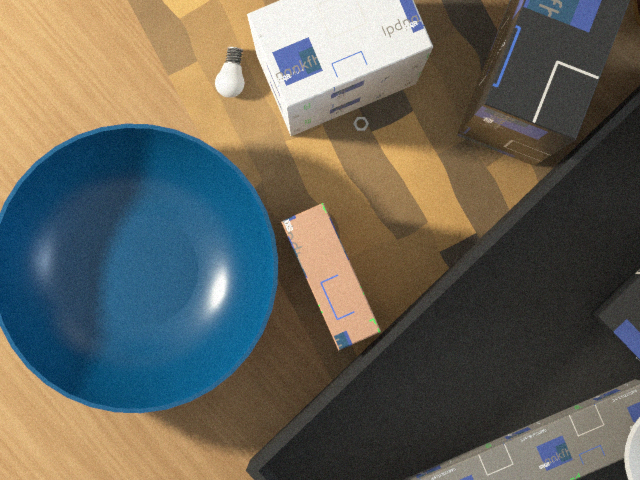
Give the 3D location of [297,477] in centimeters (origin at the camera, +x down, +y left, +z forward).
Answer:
(16.8, 1.6, 113.9)

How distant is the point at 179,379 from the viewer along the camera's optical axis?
1.11m

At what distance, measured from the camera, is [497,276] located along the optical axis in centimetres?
114.4

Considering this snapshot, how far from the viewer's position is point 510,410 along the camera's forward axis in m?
1.14

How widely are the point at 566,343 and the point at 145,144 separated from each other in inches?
12.89

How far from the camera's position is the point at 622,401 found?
110.2 cm

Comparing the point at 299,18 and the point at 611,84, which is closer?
the point at 299,18

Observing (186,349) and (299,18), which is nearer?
(299,18)

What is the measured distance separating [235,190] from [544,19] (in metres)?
0.26

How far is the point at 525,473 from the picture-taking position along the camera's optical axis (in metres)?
1.10

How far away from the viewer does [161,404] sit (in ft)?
3.56

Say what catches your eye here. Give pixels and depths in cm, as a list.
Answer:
- bulb (231, 74): 113.2 cm

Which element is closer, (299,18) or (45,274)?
(299,18)

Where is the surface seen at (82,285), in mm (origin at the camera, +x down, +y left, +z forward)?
(32, 168, 1141)

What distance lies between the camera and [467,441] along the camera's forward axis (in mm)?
1140

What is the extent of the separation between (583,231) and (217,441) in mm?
299

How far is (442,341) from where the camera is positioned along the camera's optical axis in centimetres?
114.2

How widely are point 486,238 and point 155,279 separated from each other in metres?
0.24
